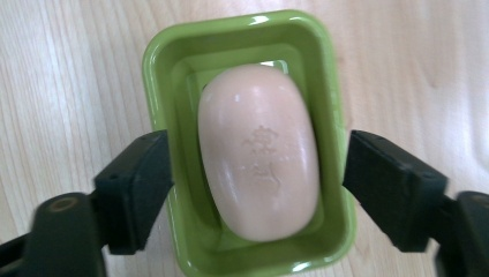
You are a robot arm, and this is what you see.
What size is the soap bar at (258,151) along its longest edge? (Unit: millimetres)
87 millimetres

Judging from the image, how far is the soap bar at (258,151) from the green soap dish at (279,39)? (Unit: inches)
2.3 inches

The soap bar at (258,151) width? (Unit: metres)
0.055 metres

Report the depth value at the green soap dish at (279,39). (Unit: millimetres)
129 millimetres

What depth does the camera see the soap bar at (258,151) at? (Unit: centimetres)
11.6 centimetres

